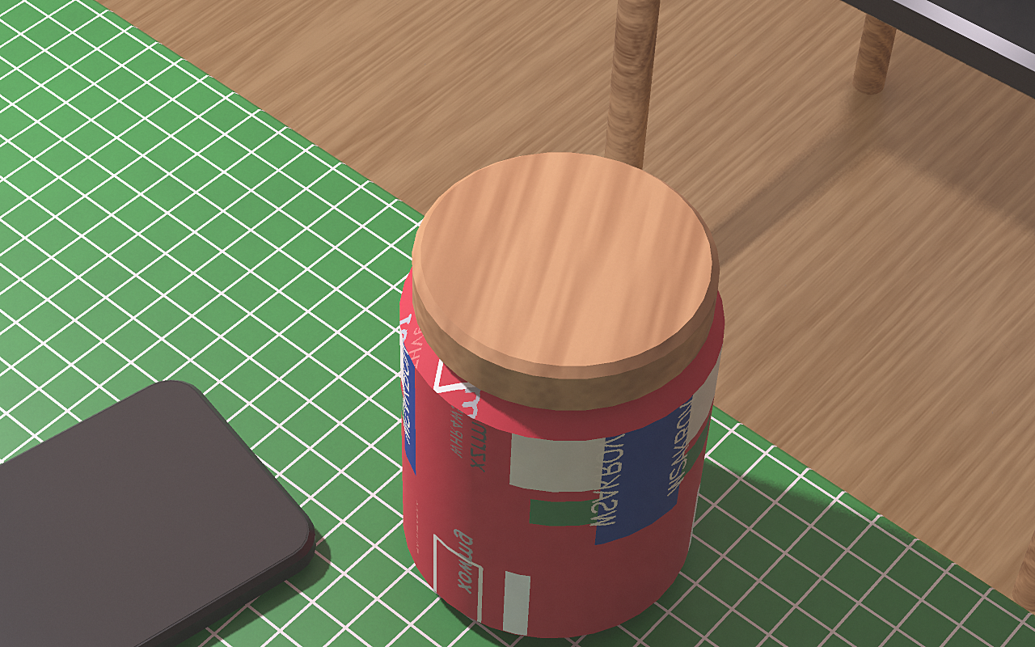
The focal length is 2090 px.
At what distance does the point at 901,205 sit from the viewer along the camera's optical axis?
5.711 feet

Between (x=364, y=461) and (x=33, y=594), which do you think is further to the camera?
(x=364, y=461)

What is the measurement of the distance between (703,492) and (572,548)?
78 millimetres

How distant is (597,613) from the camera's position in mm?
522

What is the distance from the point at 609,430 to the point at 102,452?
160 mm

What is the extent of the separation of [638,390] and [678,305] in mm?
21

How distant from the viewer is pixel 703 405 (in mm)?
488

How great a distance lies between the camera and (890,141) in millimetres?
1791

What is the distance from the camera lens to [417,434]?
1.630 feet

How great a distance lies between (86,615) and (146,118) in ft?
0.623

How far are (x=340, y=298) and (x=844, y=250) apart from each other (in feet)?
3.750

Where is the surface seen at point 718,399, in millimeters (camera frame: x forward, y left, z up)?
(1598, -154, -58)

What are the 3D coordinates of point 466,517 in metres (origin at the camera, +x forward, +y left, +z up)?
(0.499, 0.012, -0.046)

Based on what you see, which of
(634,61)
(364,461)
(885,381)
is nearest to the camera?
(364,461)

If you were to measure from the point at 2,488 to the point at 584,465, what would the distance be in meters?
0.169

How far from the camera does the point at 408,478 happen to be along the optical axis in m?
0.519

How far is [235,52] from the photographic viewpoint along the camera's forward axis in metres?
1.839

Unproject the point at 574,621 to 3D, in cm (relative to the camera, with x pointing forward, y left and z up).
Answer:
(52.2, -1.4, -7.4)

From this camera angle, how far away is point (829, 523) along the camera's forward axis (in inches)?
22.07

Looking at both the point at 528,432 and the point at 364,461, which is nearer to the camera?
the point at 528,432

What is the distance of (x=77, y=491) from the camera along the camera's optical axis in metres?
0.550

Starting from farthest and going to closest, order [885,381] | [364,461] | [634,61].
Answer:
[885,381], [634,61], [364,461]
